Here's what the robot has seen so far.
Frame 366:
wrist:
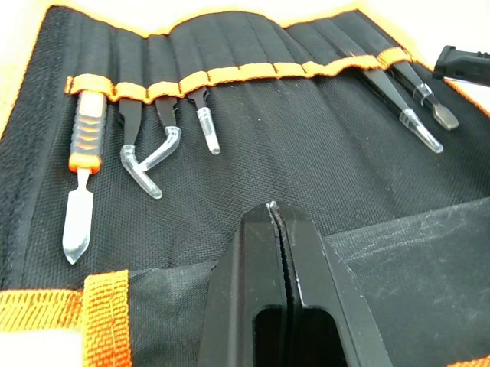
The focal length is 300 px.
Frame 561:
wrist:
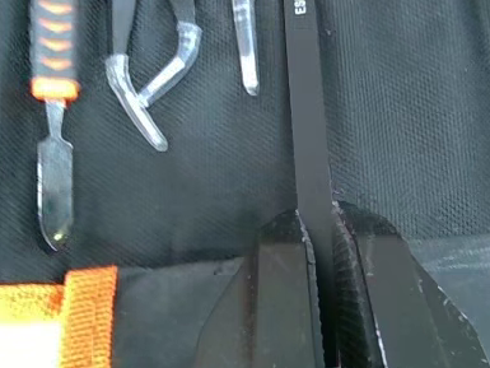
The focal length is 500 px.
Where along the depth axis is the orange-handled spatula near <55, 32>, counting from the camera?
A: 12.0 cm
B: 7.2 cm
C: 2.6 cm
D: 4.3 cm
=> A
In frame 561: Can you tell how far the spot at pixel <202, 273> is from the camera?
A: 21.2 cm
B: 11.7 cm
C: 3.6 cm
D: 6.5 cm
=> B
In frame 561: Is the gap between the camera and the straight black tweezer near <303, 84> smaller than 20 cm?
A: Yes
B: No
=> A
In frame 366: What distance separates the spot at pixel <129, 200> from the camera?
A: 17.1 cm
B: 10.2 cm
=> B
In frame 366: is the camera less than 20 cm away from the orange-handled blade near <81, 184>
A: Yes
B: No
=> A
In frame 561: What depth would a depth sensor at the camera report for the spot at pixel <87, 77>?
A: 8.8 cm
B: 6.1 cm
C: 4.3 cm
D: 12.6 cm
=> D
